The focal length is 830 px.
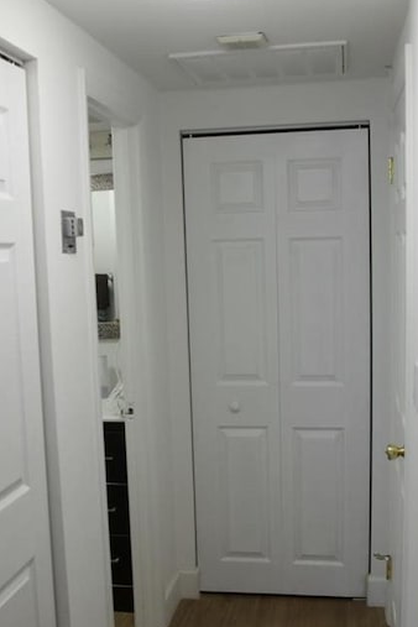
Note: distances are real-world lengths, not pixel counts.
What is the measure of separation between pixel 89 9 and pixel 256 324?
5.38ft

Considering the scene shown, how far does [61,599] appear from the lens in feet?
7.48

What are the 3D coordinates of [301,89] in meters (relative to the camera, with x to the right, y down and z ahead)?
(0.38, -0.92, 3.51)

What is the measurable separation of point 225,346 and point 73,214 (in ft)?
4.59

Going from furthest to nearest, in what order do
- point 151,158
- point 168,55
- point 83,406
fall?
point 151,158, point 168,55, point 83,406

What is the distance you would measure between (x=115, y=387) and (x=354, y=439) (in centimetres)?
116

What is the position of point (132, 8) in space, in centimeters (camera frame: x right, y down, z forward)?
(-21, -83, 233)

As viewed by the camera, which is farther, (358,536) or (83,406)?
(358,536)

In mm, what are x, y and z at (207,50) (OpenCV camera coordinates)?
(-9, -887, 2877)

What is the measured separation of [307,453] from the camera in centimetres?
363

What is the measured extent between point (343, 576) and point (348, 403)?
78 centimetres

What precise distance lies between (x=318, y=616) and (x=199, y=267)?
1.59 m

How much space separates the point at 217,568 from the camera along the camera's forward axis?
147 inches

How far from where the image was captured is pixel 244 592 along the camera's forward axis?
3720mm

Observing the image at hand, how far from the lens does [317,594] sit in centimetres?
367

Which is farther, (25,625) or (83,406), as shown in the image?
(83,406)

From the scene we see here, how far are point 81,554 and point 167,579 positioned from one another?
1.23 m

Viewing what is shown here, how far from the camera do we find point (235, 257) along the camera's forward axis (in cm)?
360

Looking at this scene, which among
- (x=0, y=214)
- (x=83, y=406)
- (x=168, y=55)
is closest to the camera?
(x=0, y=214)

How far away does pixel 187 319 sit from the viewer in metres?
3.65

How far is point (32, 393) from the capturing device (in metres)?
2.16

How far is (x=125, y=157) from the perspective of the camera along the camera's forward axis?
3.21m

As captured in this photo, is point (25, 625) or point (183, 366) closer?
point (25, 625)
